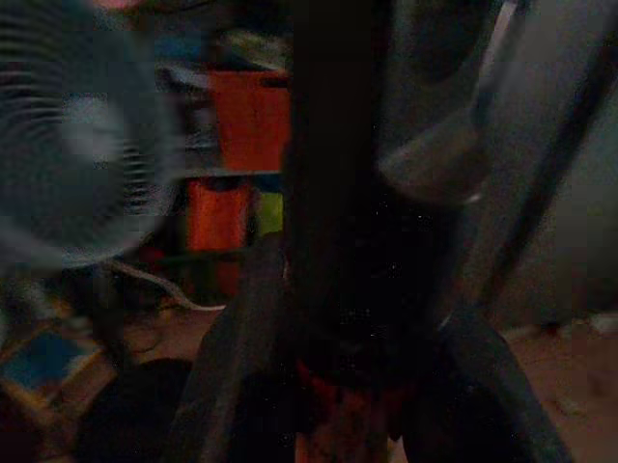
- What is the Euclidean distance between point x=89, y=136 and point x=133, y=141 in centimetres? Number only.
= 5.0
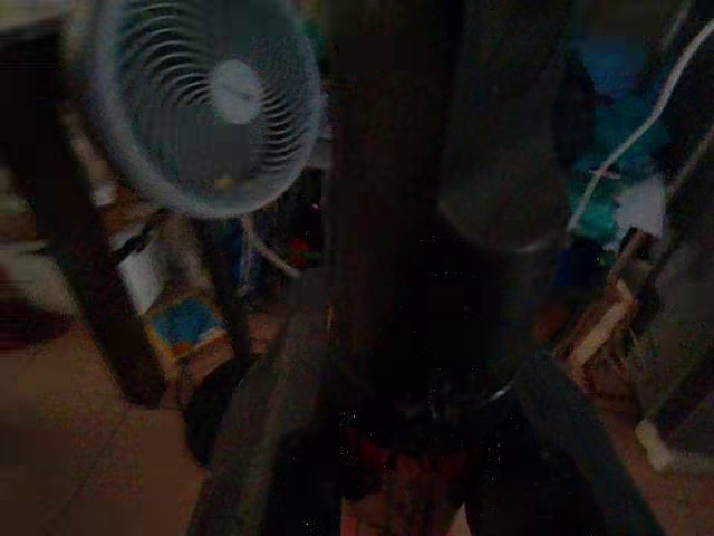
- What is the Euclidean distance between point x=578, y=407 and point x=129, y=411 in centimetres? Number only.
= 102.7
